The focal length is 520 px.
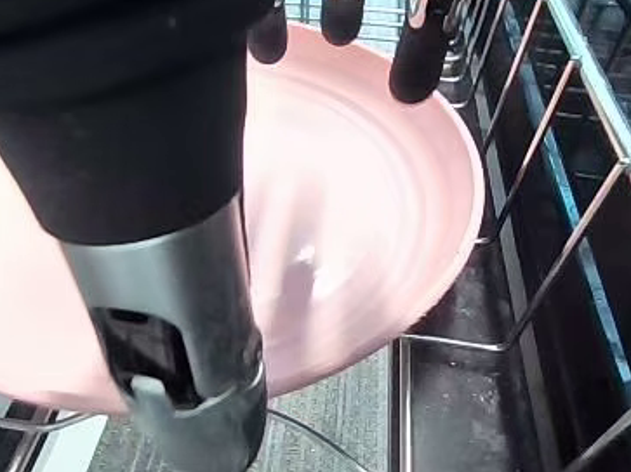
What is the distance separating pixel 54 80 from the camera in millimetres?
49

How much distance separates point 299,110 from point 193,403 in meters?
0.155

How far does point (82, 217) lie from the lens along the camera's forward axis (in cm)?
6.1

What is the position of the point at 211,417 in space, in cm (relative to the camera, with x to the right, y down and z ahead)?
(-1.7, 2.9, 8.4)

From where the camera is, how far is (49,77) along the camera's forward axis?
0.161ft

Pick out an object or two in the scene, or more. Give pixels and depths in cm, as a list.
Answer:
- dishwasher rack [607, 127]: 16.1 cm
- pink plate [364, 216]: 18.1 cm

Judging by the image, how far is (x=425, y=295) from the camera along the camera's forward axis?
0.137m

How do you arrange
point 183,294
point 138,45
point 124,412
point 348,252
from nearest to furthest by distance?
point 138,45 < point 183,294 < point 124,412 < point 348,252

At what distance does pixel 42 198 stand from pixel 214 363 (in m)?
0.035

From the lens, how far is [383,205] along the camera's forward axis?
0.179 meters

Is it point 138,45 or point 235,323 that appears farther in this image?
point 235,323

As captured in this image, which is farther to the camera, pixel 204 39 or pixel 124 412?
pixel 124 412

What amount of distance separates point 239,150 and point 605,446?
5.60 inches

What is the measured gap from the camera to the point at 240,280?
3.08 inches

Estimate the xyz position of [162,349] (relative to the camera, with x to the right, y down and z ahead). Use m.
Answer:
(-0.022, 0.017, 0.075)

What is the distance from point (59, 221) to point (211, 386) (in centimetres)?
3.5

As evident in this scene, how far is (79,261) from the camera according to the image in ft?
0.218

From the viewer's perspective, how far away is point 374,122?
19.6cm
